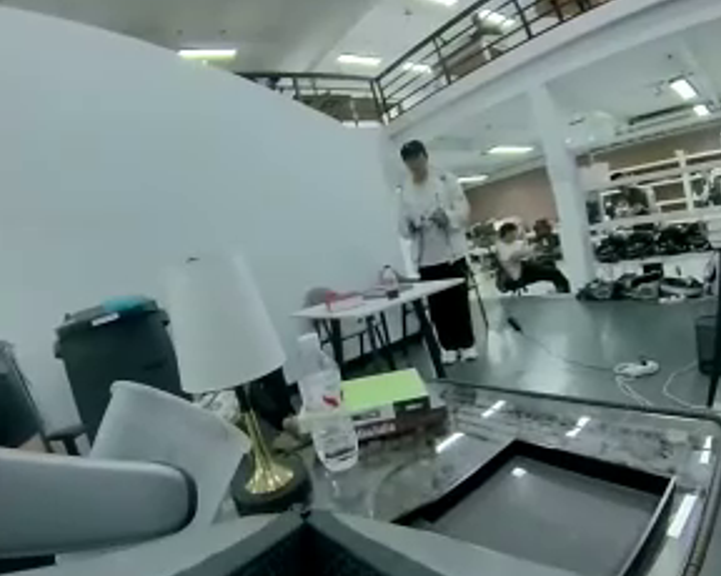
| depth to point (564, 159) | 375 centimeters |
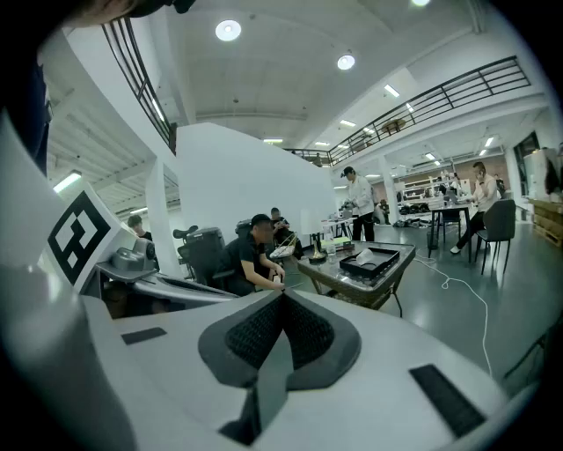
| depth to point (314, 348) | 6 centimeters |
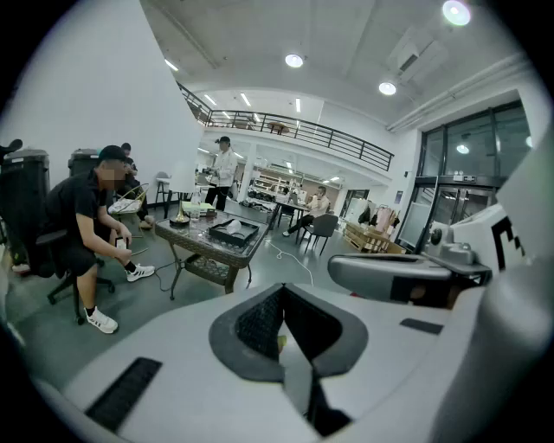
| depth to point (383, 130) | 369 centimeters |
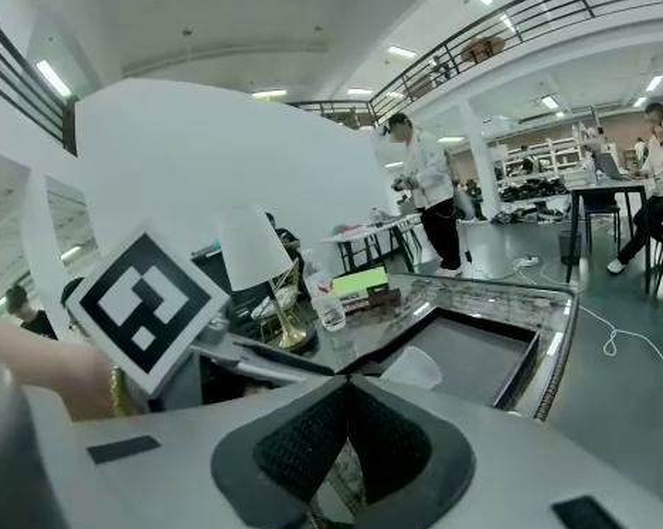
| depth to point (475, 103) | 284 centimeters |
